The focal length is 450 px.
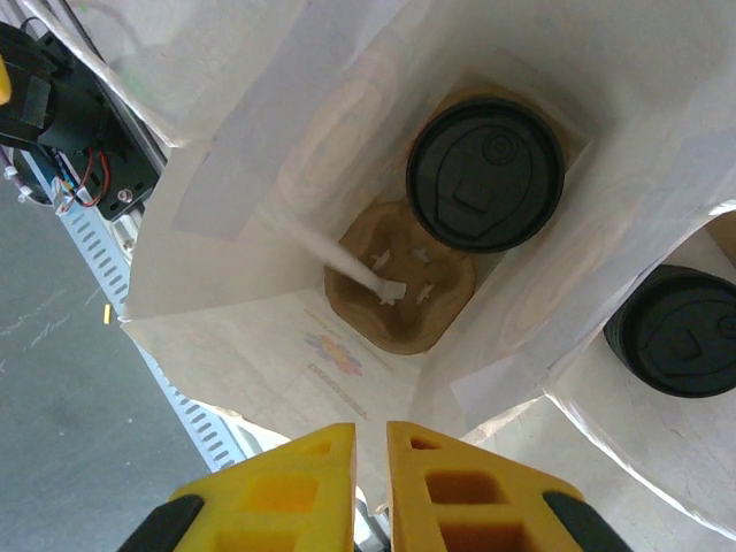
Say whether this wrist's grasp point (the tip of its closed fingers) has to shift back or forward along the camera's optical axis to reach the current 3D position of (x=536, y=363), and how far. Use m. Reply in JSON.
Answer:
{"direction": "forward", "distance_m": 0.059}

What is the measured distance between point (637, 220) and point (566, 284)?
0.123ft

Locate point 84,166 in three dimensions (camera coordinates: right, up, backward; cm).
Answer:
(-27.8, 11.2, -44.8)

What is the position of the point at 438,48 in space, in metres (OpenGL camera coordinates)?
(0.042, 0.126, -0.248)

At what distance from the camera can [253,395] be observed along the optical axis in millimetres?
177

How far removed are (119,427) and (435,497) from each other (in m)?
0.495

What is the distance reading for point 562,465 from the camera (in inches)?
15.16

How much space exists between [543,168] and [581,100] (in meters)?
0.090

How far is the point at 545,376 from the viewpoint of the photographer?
13.7 cm

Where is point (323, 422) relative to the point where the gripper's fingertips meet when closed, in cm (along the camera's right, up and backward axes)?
(-1.8, -2.5, -9.5)

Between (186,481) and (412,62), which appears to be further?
(186,481)

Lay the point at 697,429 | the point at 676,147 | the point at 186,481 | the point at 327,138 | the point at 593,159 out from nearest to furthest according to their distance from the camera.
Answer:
1. the point at 676,147
2. the point at 327,138
3. the point at 593,159
4. the point at 697,429
5. the point at 186,481

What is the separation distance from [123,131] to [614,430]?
1.729 feet

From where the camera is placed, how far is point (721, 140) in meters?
0.140

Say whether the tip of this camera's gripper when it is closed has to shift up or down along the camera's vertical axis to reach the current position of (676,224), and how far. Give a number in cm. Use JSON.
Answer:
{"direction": "up", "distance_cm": 5.1}

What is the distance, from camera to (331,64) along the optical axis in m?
0.186

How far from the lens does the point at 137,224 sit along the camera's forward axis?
17.92 inches

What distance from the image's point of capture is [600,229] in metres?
0.195

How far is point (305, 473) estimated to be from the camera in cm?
7.0

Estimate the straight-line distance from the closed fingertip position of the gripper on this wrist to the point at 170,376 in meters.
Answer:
0.093

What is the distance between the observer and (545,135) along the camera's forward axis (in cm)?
24.0

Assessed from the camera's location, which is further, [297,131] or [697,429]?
[697,429]

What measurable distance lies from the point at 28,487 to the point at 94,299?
0.224 meters

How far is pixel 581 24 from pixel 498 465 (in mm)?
233

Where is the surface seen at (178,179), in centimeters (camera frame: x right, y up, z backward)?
(-6.5, 3.5, -16.0)

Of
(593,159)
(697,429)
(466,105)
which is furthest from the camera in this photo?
(697,429)

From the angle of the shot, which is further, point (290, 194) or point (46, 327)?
point (46, 327)
